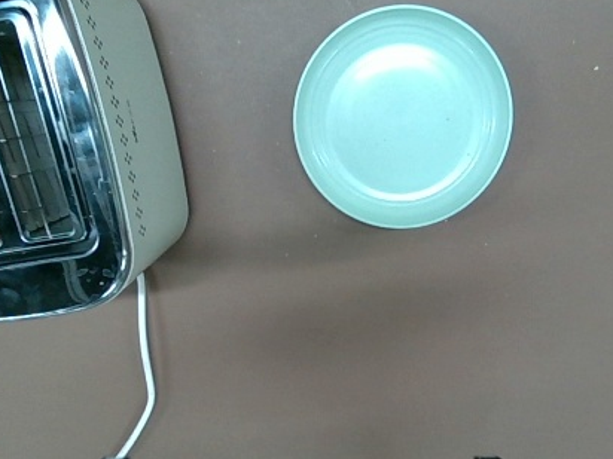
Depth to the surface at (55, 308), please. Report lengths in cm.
Its depth is about 41.1 cm.
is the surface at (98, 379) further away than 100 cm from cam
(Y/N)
N
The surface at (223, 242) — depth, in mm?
Approximately 582 mm.
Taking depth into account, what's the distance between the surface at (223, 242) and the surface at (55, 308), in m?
0.199 m or so.
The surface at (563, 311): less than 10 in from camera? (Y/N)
N
